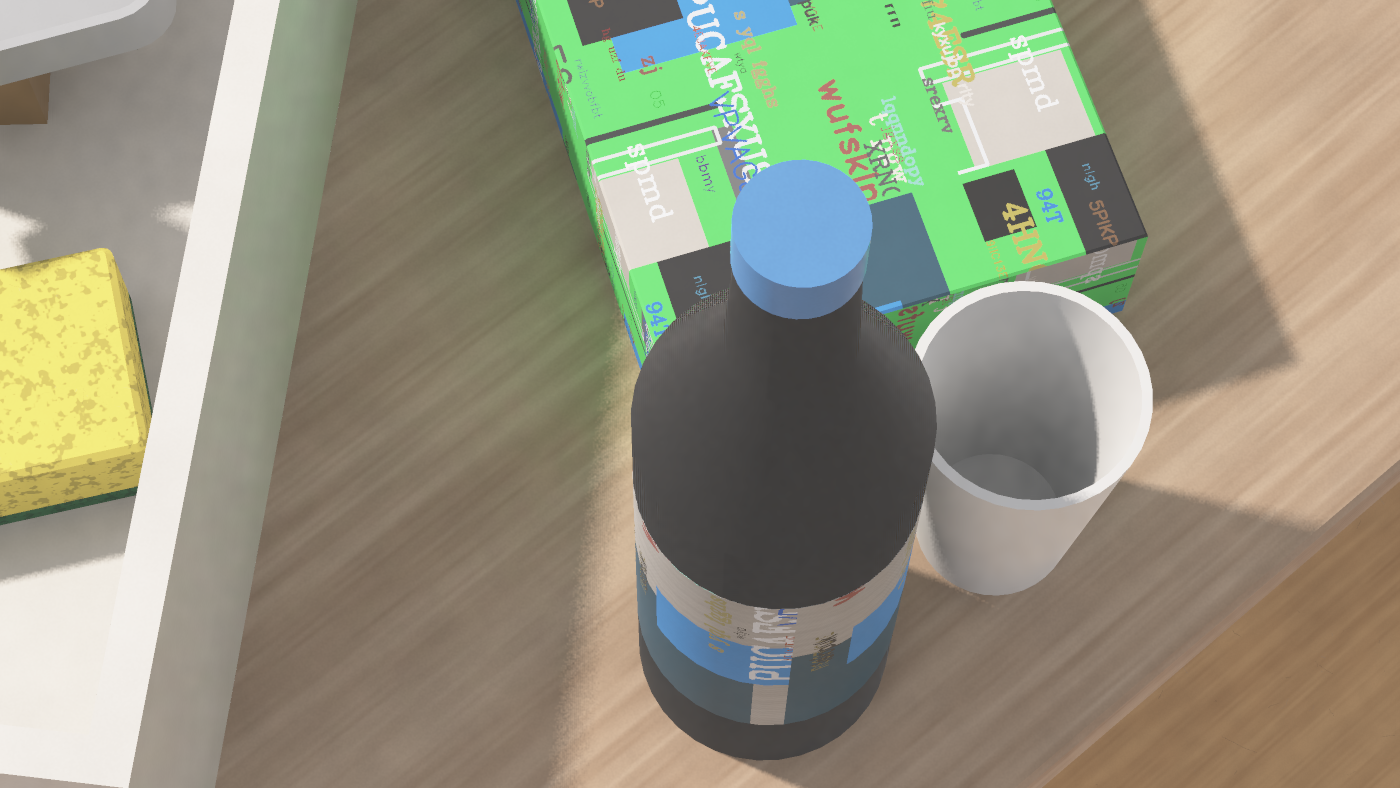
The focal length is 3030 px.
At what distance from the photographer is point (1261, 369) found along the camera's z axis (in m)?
0.957

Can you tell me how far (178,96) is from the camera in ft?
3.237

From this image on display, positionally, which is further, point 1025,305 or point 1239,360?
point 1239,360

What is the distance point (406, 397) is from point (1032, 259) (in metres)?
0.201

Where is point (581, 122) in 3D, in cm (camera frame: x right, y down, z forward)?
(-3.6, -8.3, 92.3)

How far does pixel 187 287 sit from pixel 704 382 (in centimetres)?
19.0

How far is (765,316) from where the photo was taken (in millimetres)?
659

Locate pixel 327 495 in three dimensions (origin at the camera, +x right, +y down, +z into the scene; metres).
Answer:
(-0.116, 0.032, 0.939)

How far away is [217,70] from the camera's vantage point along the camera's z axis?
990 millimetres

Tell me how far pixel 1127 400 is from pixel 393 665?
238mm

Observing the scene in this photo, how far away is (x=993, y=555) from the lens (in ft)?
2.886

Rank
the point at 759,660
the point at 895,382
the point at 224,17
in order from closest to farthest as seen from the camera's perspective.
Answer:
the point at 895,382 → the point at 759,660 → the point at 224,17

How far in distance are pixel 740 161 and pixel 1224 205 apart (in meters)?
0.169

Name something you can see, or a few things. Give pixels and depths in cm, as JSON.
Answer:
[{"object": "cup", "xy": [1025, 429], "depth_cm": 92.3}]

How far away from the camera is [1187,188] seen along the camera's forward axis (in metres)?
0.980

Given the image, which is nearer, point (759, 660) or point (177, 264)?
point (759, 660)

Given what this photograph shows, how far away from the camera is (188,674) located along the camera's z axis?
0.845 metres

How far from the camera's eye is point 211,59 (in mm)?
992
